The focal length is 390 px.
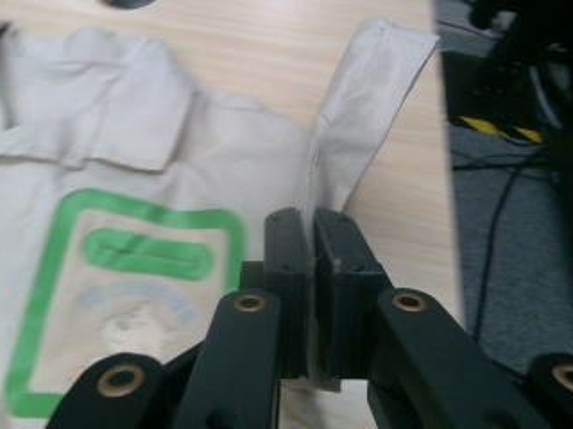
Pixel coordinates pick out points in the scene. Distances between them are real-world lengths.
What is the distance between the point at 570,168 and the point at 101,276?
1247 mm

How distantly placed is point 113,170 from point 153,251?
0.06m

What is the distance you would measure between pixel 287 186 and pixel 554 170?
1215mm

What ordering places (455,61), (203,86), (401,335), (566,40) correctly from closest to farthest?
(401,335)
(203,86)
(566,40)
(455,61)

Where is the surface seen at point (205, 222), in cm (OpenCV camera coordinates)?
(-4.4, 0.4, 21.0)

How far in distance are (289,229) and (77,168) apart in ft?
0.54

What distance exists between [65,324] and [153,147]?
109 mm

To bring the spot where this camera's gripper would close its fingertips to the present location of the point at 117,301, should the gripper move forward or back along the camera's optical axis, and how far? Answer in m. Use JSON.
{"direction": "forward", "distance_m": 0.071}

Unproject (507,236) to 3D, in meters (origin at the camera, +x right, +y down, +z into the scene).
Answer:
(0.584, 0.059, 1.052)

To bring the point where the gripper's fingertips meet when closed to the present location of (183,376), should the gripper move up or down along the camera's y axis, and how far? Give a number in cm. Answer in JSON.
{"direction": "down", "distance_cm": 2.0}

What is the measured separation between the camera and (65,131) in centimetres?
21.9

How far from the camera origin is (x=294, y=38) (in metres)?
0.30

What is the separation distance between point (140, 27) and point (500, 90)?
133.2cm

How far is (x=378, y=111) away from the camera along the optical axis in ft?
0.39

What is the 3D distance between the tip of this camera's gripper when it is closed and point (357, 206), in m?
0.12

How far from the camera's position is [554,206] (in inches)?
44.01

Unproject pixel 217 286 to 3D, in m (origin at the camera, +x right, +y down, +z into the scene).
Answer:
(-0.034, 0.036, 0.192)

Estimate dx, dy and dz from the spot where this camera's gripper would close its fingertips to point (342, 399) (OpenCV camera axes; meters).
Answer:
(0.021, 0.075, 0.060)

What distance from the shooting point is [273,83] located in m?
0.27

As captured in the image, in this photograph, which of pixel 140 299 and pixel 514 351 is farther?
pixel 514 351

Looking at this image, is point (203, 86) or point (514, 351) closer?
point (203, 86)

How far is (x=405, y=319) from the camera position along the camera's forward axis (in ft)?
0.22

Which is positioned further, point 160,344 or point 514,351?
point 514,351

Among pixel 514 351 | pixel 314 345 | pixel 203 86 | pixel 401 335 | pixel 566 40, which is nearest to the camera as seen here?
pixel 401 335

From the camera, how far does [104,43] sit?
0.900 feet

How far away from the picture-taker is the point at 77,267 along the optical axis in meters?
0.19

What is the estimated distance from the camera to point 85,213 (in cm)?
19.8
